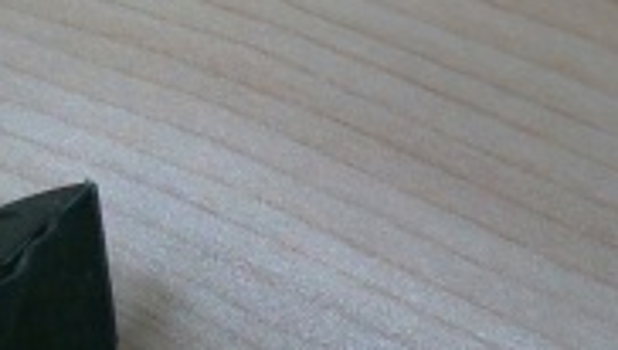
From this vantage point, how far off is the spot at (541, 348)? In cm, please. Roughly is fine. 9cm
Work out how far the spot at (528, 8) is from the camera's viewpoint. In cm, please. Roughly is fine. 12cm
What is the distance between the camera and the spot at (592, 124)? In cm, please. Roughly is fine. 11cm
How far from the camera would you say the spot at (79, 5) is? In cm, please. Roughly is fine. 13cm
